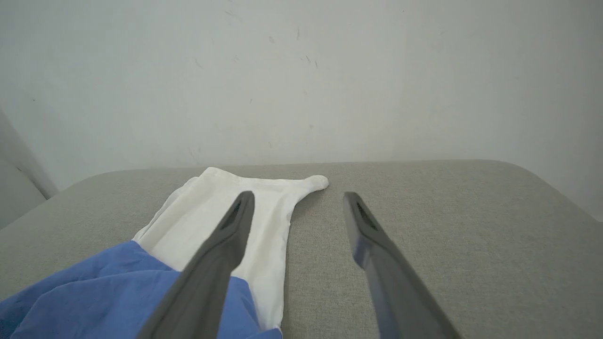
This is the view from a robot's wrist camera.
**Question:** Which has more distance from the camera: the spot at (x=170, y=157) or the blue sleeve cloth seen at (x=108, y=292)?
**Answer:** spot at (x=170, y=157)

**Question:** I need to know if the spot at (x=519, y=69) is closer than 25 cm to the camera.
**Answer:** No.

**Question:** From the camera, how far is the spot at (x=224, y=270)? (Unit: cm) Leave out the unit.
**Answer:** 7.5

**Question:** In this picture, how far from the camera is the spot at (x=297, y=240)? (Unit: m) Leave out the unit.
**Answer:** 0.305

